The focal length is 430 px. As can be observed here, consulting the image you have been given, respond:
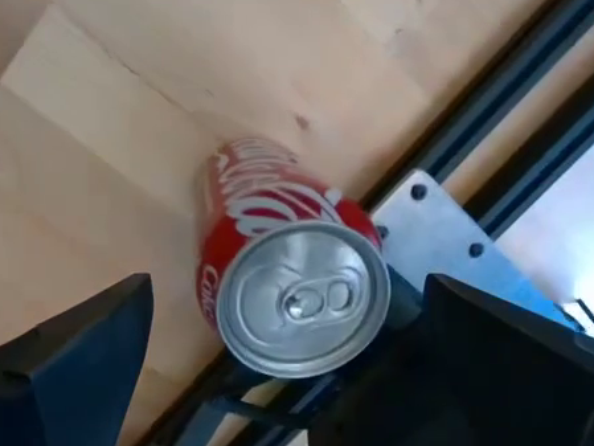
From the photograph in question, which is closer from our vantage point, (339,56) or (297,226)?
(297,226)

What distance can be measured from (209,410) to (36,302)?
0.12 meters

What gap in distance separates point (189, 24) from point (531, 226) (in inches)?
8.93

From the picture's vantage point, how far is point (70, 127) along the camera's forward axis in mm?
210

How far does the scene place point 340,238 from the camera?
0.422 ft

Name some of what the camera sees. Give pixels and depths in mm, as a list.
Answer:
- red can (295, 294): 130 mm

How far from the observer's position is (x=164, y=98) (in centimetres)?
21.5

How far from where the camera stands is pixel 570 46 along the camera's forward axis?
0.769 ft

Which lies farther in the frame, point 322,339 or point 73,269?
point 73,269

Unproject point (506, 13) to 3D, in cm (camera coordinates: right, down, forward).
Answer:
(10.9, -11.0, 23.5)

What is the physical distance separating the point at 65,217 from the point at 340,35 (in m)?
0.18

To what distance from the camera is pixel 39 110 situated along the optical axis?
20.4 cm

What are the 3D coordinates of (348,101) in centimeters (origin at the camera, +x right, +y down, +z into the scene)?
(2.7, -6.6, 23.4)

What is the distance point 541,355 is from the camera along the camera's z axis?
2.95 inches

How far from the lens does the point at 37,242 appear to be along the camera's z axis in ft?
0.74

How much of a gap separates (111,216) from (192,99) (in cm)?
7.8

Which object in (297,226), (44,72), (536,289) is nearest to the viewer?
(297,226)

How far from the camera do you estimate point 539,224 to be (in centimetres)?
27.1
